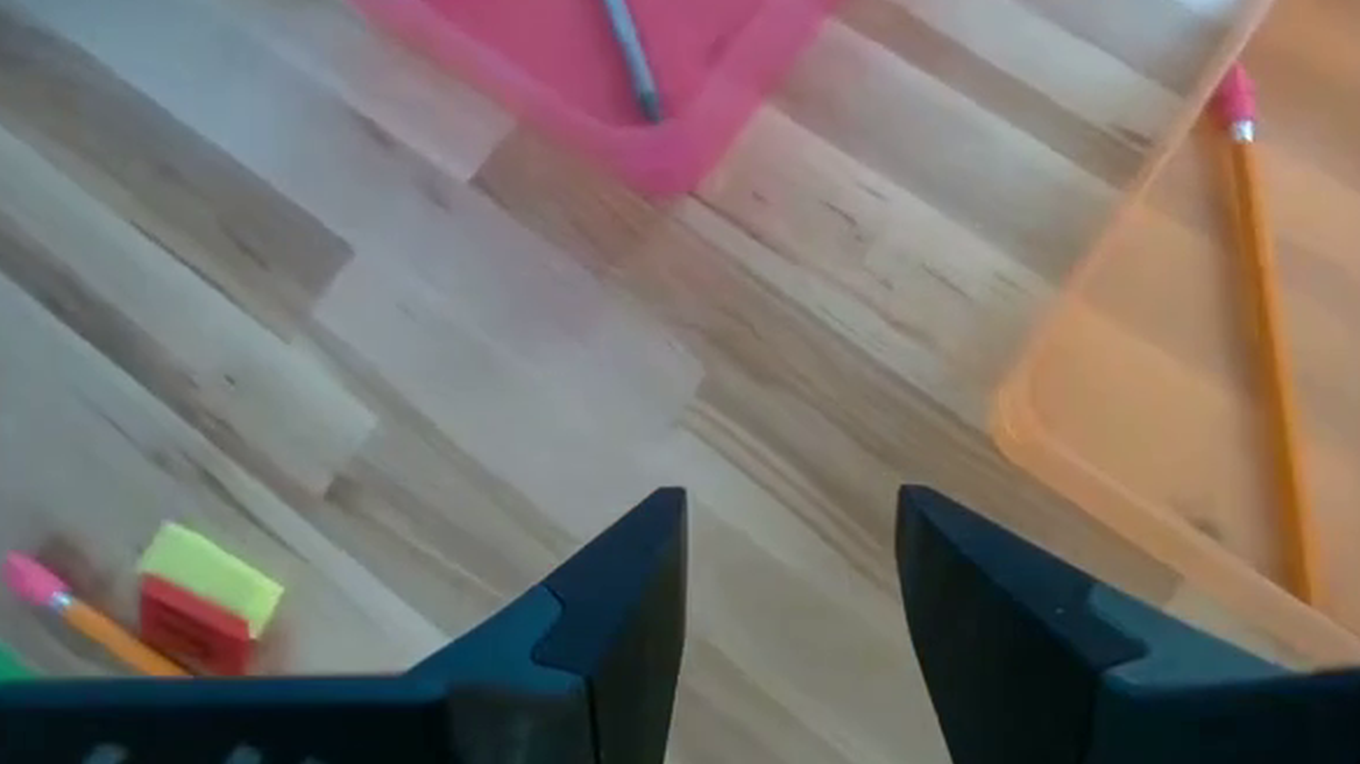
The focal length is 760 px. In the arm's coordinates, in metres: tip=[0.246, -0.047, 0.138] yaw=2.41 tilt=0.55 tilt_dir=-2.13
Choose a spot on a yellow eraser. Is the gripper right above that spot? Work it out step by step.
Yellow eraser: at (185, 557)
Spot straight below the gripper: (809, 526)
Offset right in the picture ≈ -0.218 m
Offset up in the picture ≈ -0.012 m
Picture right, in the arm's axes = (cos(yaw), sin(yaw)) = (cos(2.41), sin(2.41)) = (-0.744, 0.668)
Picture up, in the arm's axes = (-sin(yaw), cos(yaw)) = (-0.668, -0.744)
Move = offset right × picture right + offset up × picture up = -0.218 × (-0.744, 0.668) + (-0.012) × (-0.668, -0.744) = (0.170, -0.137) m
Target = tip + move = (0.246, -0.047) + (0.170, -0.137) = (0.416, -0.184) m
Length of the move = √(0.170² + (-0.137)²) = 0.218 m
Lined up (within 0.02 m)? 0.218 ≥ 0.02, so no
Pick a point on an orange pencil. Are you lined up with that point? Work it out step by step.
Orange pencil: at (29, 576)
Spot straight below the gripper: (809, 526)
Offset right in the picture ≈ -0.273 m
Offset up in the picture ≈ -0.018 m
Picture right, in the arm's axes = (cos(yaw), sin(yaw)) = (cos(2.41), sin(2.41)) = (-0.744, 0.668)
Picture up, in the arm's axes = (-sin(yaw), cos(yaw)) = (-0.668, -0.744)
Move = offset right × picture right + offset up × picture up = -0.273 × (-0.744, 0.668) + (-0.018) × (-0.668, -0.744) = (0.215, -0.169) m
Target = tip + move = (0.246, -0.047) + (0.215, -0.169) = (0.461, -0.216) m
Length of the move = √(0.215² + (-0.169)²) = 0.273 m
Lined up (within 0.02 m)? 0.273 ≥ 0.02, so no
